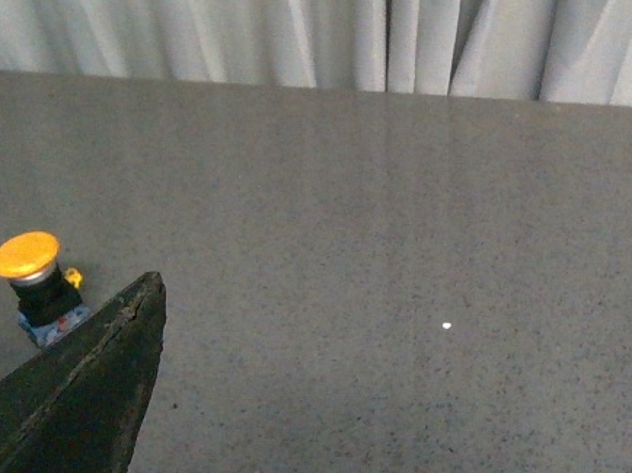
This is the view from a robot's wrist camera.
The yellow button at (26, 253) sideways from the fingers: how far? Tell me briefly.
Around 8.3 inches left.
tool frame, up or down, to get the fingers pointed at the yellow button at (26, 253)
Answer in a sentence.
Move down.
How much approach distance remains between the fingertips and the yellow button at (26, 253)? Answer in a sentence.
The yellow button at (26, 253) is 7.8 inches ahead.
